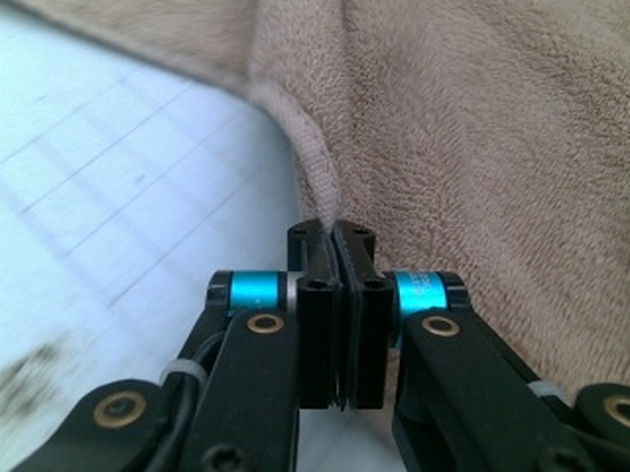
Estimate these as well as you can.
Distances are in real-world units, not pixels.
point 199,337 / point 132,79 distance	13.0 centimeters
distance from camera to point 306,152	13.6 centimeters
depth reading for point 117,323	11.9 centimeters
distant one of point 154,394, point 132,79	point 132,79
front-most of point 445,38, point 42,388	point 42,388
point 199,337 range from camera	7.5 centimeters
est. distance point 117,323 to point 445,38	17.3 centimeters
